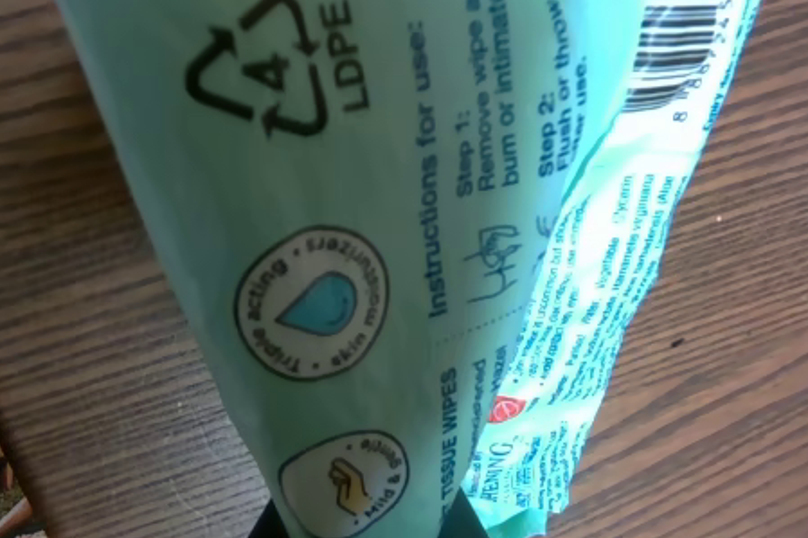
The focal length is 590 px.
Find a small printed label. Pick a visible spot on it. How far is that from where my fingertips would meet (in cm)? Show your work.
Where the fingertips would meet: at (359, 492), depth ≈ 9.5 cm
Small printed label: at (346, 479), depth ≈ 6.3 cm
Ahead = object depth - fingertip depth = 6.3 - 9.5 = -3.2 cm
Right of the fingertips ≈ -0.1 cm
Down from the fingertips ≈ -1.3 cm
Straight-line distance = sqrt(ahead^2 + right^2 + down^2) = sqrt((-3.2)^2 + (-0.1)^2 + (-1.3)^2) = 3.5 cm
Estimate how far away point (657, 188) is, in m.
0.107
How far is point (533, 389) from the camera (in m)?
0.116
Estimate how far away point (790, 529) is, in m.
0.205
